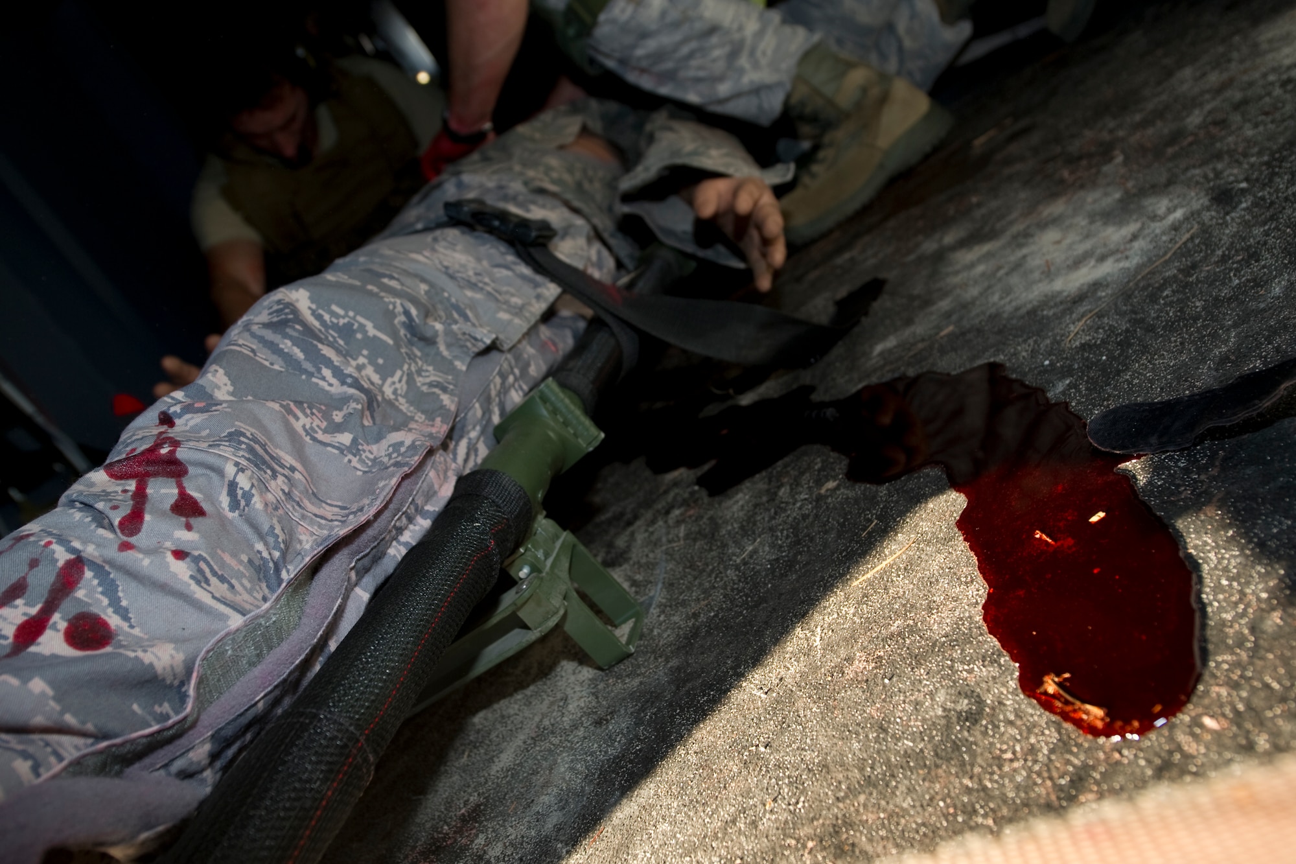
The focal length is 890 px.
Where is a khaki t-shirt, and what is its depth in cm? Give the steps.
Location: (386, 78)
Edge pixels: (192, 223), (433, 83)
Apparent span = sqrt((433 - 192)^2 + (223 - 83)^2) = 279 px
Physical span: about 39.5 cm
Distance from the camera = focal length * physical span / apparent span = 890 * 39.5 / 279 = 126.0 cm
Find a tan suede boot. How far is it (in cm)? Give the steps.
Location: (851, 139)
Edge pixels: (794, 243), (885, 74)
Apparent span = sqrt((885 - 794)^2 + (243 - 74)^2) = 192 px
Physical span: about 24.8 cm
Distance from the camera = focal length * physical span / apparent span = 890 * 24.8 / 192 = 115.0 cm
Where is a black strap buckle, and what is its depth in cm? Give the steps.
Location: (499, 222)
Edge pixels: (446, 207), (555, 236)
Apparent span = sqrt((555 - 446)^2 + (236 - 207)^2) = 113 px
Physical span: about 11.2 cm
Distance from the camera = focal length * physical span / apparent span = 890 * 11.2 / 113 = 88.2 cm
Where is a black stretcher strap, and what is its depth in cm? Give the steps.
Location: (659, 312)
Edge pixels: (446, 214), (811, 362)
Apparent span = sqrt((811 - 446)^2 + (362 - 214)^2) = 394 px
Physical span: about 37.3 cm
Distance from the camera = focal length * physical span / apparent span = 890 * 37.3 / 394 = 84.3 cm
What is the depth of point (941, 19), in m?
1.231
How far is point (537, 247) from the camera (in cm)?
87.7
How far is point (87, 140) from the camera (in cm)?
107.6
